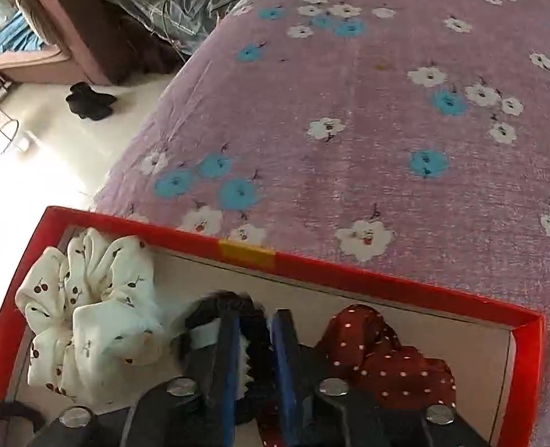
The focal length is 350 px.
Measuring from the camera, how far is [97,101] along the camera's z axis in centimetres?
142.8

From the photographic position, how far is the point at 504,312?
0.118 m

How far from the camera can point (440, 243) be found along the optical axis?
16.1cm

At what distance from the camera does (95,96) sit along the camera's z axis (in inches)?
56.05

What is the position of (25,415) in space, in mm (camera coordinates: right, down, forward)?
(-142, 111, 138)

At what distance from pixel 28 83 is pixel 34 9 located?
107.2cm

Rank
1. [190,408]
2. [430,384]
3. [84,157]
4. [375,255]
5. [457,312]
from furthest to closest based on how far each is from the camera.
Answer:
[84,157], [375,255], [457,312], [430,384], [190,408]

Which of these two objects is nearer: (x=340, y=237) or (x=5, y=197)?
(x=340, y=237)

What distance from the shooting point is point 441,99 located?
0.657ft

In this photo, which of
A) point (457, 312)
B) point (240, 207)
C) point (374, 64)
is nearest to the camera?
point (457, 312)

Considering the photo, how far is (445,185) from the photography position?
174 mm

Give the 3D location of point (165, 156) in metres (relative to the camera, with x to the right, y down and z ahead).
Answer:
(-0.070, -0.044, 0.212)

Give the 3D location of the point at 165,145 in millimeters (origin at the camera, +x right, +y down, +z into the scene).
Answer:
(-72, -52, 217)

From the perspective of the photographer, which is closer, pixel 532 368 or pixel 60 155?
pixel 532 368

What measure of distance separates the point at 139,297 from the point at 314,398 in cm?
8.9

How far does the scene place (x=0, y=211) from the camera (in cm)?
138.0

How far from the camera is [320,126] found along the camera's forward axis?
0.206m

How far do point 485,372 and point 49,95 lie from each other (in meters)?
2.364

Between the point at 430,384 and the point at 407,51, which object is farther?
the point at 407,51

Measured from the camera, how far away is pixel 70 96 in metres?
1.369

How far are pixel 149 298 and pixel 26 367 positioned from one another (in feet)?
0.357

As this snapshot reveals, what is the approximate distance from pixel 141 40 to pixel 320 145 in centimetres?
151.3

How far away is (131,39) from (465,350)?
1705mm
